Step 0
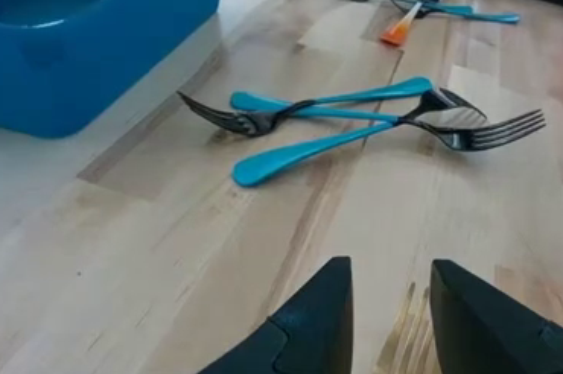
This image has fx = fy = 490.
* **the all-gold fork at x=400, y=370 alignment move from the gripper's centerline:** 0.4in right, 3.2in down
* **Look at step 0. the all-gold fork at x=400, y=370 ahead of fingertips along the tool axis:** 2.7in
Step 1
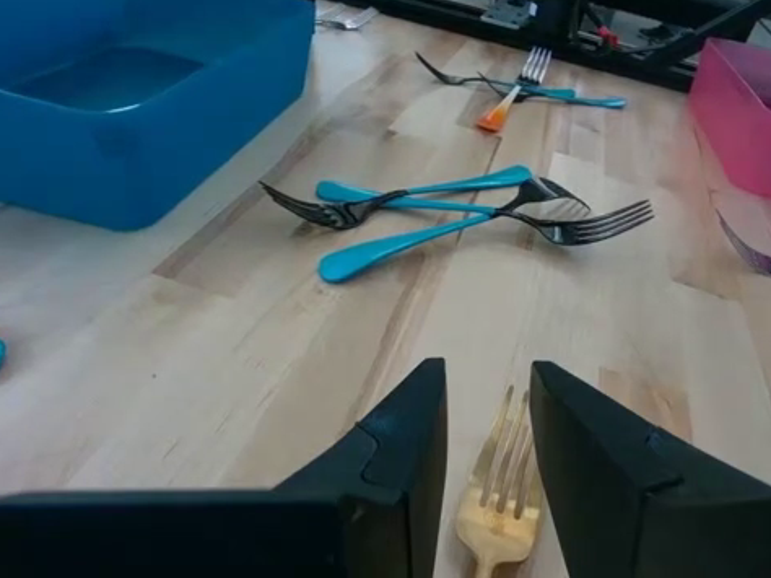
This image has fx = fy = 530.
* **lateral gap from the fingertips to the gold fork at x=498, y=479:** 0.4in right
